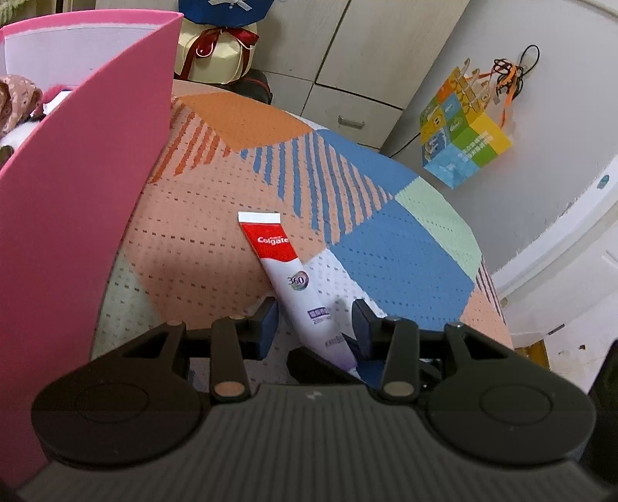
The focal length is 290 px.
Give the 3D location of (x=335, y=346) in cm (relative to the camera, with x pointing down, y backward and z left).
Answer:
(5.6, -14.1, -1.2)

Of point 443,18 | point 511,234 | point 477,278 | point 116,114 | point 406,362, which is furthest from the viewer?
point 443,18

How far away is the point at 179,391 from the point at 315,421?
3.2cm

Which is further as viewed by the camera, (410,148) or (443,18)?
(410,148)

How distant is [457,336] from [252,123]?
0.276 meters

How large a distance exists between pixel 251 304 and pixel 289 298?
23mm

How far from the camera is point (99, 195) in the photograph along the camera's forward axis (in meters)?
0.105

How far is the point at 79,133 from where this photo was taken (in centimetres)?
7.4

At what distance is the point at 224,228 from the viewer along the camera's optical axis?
0.187 meters

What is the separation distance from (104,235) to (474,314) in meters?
0.290

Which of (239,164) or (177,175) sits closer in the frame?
(177,175)

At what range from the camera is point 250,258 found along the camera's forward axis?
0.591 feet

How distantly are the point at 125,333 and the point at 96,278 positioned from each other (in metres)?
0.033

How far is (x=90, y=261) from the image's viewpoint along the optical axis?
0.107m

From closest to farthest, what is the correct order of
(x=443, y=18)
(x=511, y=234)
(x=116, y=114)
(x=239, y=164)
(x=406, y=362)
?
1. (x=406, y=362)
2. (x=116, y=114)
3. (x=239, y=164)
4. (x=511, y=234)
5. (x=443, y=18)

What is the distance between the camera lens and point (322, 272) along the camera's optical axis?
0.192 meters

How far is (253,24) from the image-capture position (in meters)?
0.480

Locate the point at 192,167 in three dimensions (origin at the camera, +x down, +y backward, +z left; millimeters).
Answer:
(-56, -211, 95)

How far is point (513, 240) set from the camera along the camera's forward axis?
495mm

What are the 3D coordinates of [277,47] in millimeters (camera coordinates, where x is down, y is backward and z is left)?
(-532, -674, 94)

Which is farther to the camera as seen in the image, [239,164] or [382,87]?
[382,87]

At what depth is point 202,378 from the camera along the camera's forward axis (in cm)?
12.5

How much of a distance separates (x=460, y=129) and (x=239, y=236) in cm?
53.2
